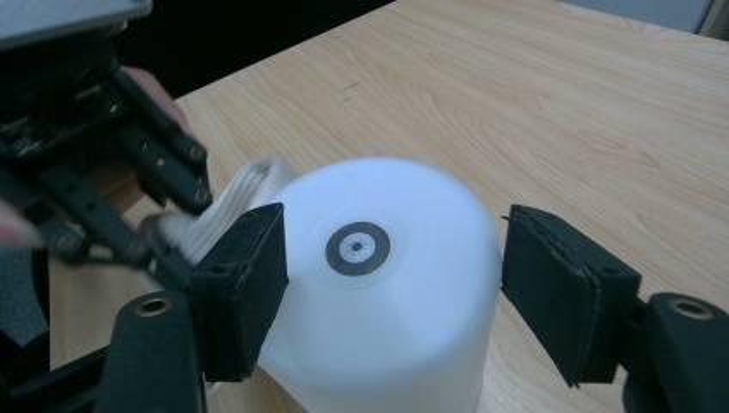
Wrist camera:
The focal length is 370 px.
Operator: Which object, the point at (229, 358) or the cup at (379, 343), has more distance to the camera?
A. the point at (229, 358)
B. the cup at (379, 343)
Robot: B. the cup at (379, 343)
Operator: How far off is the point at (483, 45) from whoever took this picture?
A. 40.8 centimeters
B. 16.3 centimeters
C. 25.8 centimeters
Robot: A. 40.8 centimeters
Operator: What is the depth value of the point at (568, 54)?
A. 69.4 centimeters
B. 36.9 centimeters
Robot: B. 36.9 centimeters
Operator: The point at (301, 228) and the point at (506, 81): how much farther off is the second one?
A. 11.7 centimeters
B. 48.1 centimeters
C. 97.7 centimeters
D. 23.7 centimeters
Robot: D. 23.7 centimeters
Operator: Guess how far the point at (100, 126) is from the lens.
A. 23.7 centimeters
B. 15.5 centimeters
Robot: B. 15.5 centimeters
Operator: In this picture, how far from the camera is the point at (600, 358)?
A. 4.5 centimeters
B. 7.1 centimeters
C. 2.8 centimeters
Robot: B. 7.1 centimeters
